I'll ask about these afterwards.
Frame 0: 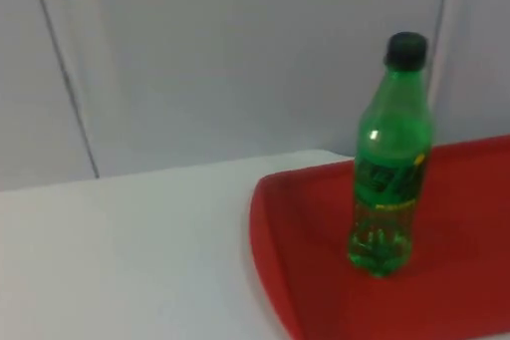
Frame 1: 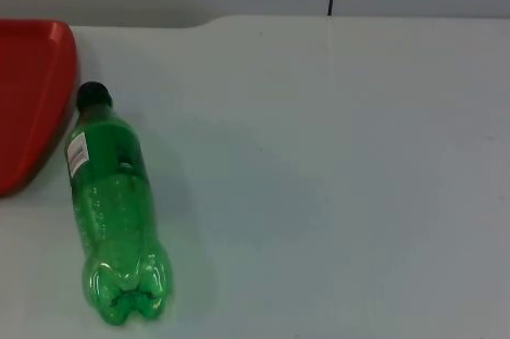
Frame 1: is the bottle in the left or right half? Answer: left
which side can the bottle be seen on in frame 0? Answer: right
